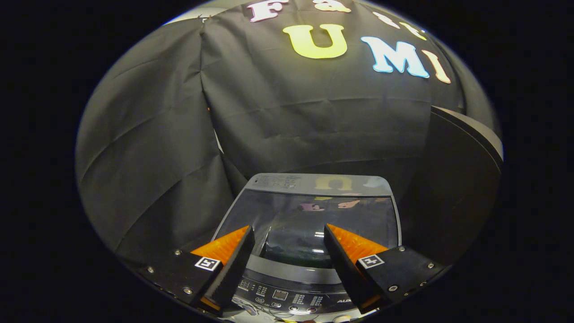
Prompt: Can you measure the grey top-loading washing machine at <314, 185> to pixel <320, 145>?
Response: My estimate is 17.6 in.

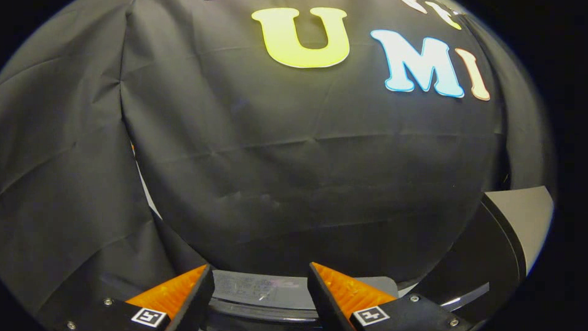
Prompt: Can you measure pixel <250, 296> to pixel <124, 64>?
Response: My estimate is 32.2 in.

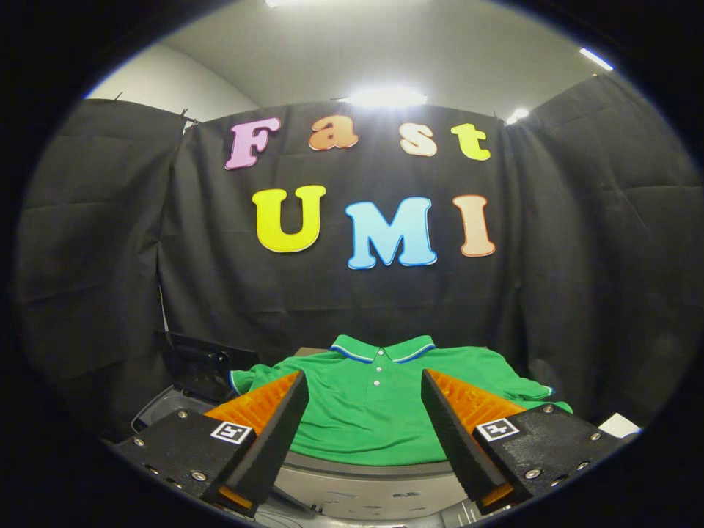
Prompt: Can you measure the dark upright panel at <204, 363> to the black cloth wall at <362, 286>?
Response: My estimate is 25.9 in.

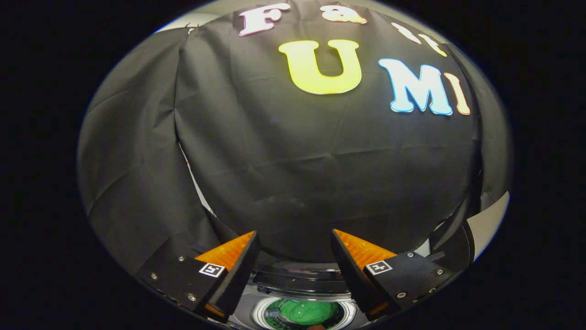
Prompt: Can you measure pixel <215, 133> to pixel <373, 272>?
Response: My estimate is 23.5 in.

